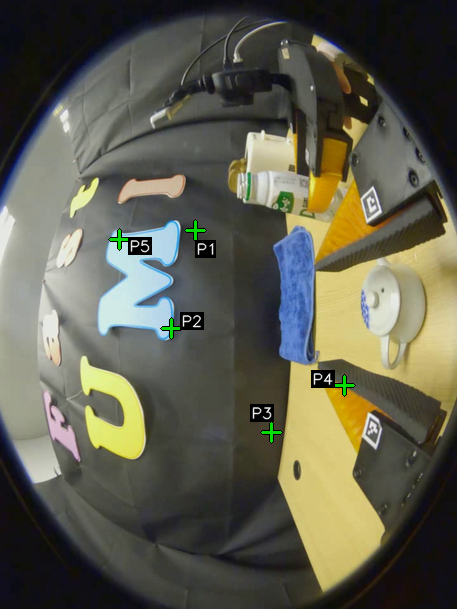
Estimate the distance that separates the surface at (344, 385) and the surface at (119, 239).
803 mm

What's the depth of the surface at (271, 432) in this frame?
517 mm

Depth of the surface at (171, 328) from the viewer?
570 mm

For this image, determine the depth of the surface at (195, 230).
623 mm

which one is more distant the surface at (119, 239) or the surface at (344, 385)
The surface at (119, 239)

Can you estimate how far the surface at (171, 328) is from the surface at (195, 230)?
325 mm

